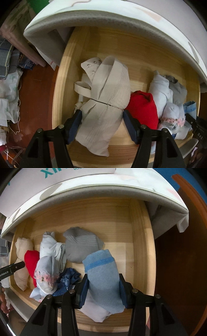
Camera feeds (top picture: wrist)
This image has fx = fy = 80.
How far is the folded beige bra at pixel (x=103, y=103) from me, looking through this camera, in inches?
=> 4.3
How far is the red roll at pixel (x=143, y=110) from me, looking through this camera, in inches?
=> 4.4
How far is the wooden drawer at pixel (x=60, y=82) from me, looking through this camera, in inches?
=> 3.7
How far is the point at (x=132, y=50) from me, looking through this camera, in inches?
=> 7.3
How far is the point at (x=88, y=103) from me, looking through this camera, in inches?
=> 4.5
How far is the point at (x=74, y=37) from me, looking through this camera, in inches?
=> 4.1
